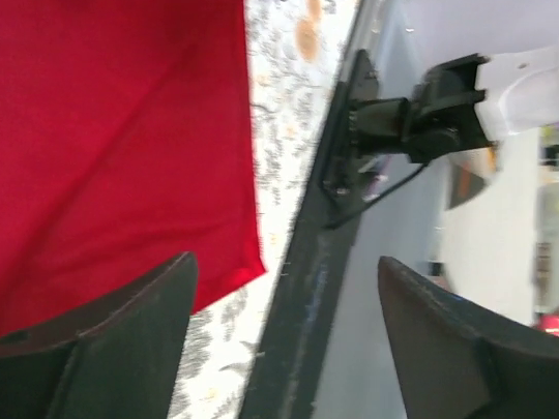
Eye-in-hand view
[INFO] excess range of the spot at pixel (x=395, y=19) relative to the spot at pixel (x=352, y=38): 12 cm
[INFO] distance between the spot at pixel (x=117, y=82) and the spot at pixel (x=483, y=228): 244 cm
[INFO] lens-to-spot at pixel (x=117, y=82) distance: 22 cm
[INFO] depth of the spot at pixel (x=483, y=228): 230 cm
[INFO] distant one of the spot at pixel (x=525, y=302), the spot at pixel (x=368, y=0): the spot at pixel (x=525, y=302)
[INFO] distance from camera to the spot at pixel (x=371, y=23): 52 cm
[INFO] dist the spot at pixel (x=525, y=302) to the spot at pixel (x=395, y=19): 195 cm
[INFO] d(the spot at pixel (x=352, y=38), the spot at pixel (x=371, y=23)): 7 cm
